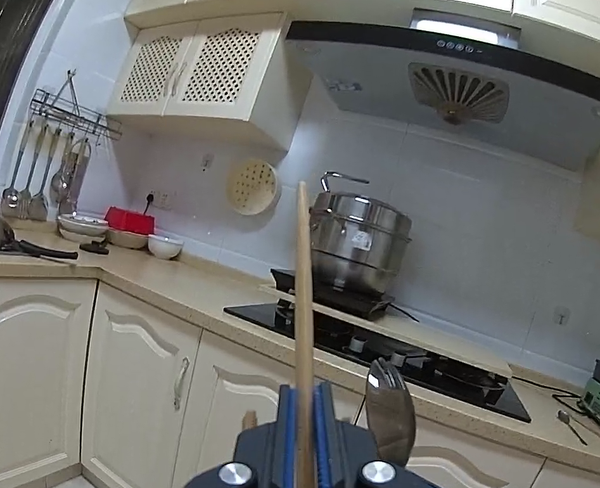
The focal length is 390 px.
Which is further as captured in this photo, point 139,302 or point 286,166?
point 286,166

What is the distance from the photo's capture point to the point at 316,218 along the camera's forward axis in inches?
40.43

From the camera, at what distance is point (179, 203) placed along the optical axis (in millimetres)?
1661

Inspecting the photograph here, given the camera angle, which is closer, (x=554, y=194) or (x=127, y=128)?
(x=554, y=194)

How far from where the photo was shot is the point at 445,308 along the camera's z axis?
4.003ft

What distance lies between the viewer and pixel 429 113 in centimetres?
120.0

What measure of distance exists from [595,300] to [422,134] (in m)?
0.829

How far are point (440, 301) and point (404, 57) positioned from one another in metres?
0.772

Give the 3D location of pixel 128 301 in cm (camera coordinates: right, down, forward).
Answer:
(-46.6, 14.4, 97.8)

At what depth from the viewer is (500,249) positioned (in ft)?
3.828

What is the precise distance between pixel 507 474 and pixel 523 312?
65.9 cm

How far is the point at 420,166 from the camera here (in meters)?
1.297

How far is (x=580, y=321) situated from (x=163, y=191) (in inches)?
69.14

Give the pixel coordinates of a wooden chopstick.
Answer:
(302, 280)

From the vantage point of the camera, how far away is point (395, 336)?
33.19 inches

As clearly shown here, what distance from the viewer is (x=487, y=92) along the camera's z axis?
0.942 metres

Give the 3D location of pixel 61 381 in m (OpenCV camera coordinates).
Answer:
(-0.716, 0.386, 0.953)

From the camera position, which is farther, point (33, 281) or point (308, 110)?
point (308, 110)
